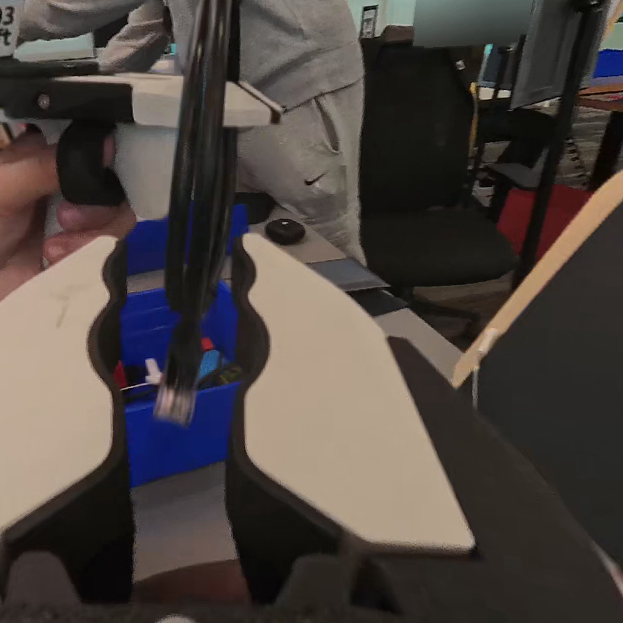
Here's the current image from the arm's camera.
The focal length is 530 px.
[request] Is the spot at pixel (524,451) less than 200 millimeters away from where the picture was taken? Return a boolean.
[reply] False
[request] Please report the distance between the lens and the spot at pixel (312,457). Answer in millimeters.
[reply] 75 millimeters.
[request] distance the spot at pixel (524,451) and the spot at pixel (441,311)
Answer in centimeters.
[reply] 176.8 centimeters.
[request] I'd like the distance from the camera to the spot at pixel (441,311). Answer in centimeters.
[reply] 212.2 centimeters.
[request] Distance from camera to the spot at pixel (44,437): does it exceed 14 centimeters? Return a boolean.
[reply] False
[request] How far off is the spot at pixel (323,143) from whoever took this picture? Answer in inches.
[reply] 46.1 inches.
